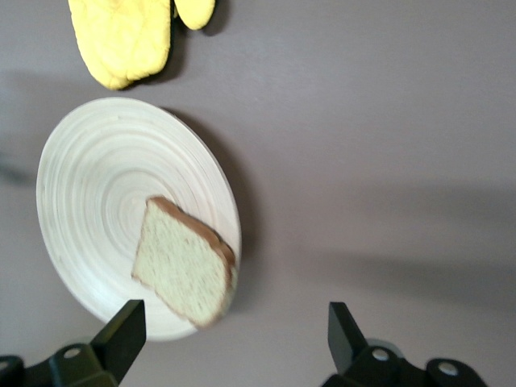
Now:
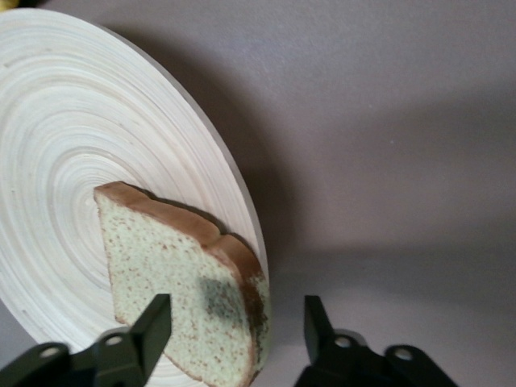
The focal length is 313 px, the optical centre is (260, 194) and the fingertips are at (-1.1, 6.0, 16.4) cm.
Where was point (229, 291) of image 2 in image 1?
[219, 271]
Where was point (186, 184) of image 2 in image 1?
[205, 211]
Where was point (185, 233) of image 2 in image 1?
[202, 237]
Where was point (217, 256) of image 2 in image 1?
[218, 253]
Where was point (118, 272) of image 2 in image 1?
[146, 248]
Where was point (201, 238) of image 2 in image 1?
[210, 241]
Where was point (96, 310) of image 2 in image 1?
[112, 268]
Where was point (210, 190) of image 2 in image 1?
[218, 218]
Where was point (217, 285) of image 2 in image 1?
[213, 267]
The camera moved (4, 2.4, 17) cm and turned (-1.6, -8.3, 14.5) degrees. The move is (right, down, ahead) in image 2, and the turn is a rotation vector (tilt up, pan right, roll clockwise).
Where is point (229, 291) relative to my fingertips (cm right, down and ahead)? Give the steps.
Match in image 1: (219, 271)
Lens distortion: small
With the camera's turn undone = (219, 271) rotated by (1.6, 8.3, -14.5) degrees = (283, 264)
Parallax in x = 283 - 229 = 54 px
Pixels from centre = 283 - 260 = 23 px
Depth = (focal length · move right - pixels from centre · move ahead) / parallax = (313 · 4 - 23 · 17) / 54 = (1252 - 391) / 54 = 861 / 54 = 15.9 cm
Right of the camera = (x - centre x) · depth / focal length = (229 - 260) · 15.9 / 313 = -1.6 cm
Down from the camera = (y - centre y) · depth / focal length = (291 - 194) · 15.9 / 313 = 4.9 cm
From the fingertips = (right, down, depth) - fingertips = (-1.6, 4.9, 15.9) - (-1.1, 6.0, 16.4) = (-0.5, -1.1, -0.5) cm
Between the fingers? maybe
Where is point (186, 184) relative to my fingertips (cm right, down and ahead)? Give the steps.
Match in image 1: (205, 211)
Lens distortion: small
With the camera's turn undone = (205, 211) rotated by (1.6, 8.3, -14.5) degrees = (255, 210)
Parallax in x = 255 - 186 = 69 px
Pixels from centre = 255 - 260 = -5 px
Depth = (focal length · move right - pixels from centre · move ahead) / parallax = (313 · 4 - (-5) · 17) / 69 = (1252 - (-85)) / 69 = 1337 / 69 = 19.4 cm
Right of the camera = (x - centre x) · depth / focal length = (186 - 260) · 19.4 / 313 = -4.6 cm
Down from the camera = (y - centre y) · depth / focal length = (184 - 194) · 19.4 / 313 = -0.6 cm
From the fingertips = (right, down, depth) - fingertips = (-4.6, -0.6, 19.4) - (-1.1, 6.0, 16.4) = (-3.5, -6.6, 3.0) cm
Between the fingers? no
